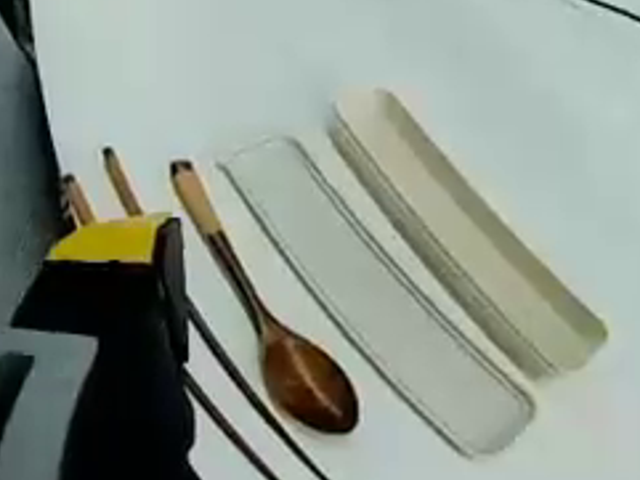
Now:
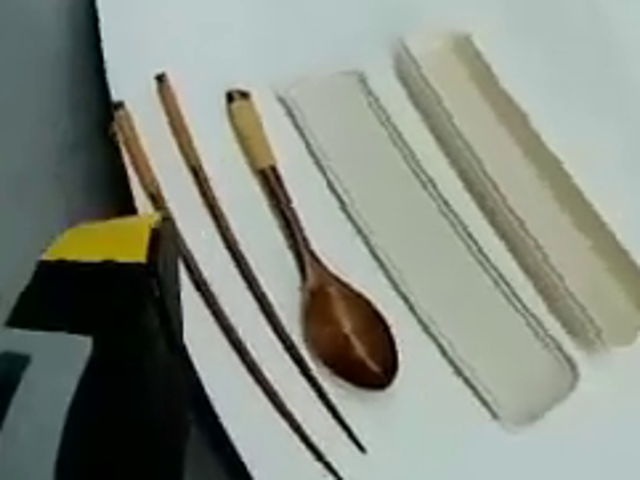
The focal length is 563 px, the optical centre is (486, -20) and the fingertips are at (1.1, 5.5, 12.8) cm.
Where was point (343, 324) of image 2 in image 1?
[303, 375]
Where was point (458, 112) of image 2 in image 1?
[390, 170]
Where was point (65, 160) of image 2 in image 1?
[15, 238]
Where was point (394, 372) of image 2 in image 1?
[356, 416]
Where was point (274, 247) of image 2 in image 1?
[229, 307]
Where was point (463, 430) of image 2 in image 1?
[428, 464]
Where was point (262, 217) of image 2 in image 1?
[213, 279]
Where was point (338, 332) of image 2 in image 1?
[298, 383]
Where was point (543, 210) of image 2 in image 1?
[481, 256]
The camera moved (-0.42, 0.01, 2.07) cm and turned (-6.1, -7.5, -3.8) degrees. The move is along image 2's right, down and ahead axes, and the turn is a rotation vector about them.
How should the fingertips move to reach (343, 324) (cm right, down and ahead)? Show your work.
Match in image 1: (303, 375)
Lens distortion: too large to triangulate
Depth by eye: about 21.8 cm
Right of the camera: about -6.6 cm
Down from the camera: about 15.9 cm
From the fingertips = (right, down, depth) - fingertips = (-6.6, 15.9, 21.8) - (1.1, 5.5, 12.8) = (-7.7, 10.4, 9.0) cm
Between the fingers? no
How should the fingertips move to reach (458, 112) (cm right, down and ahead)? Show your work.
Match in image 1: (390, 170)
Lens distortion: too large to triangulate
Depth by eye: about 35.9 cm
Right of the camera: about -1.9 cm
Down from the camera: about 8.7 cm
From the fingertips = (right, down, depth) - fingertips = (-1.9, 8.7, 35.9) - (1.1, 5.5, 12.8) = (-3.0, 3.2, 23.1) cm
Between the fingers? no
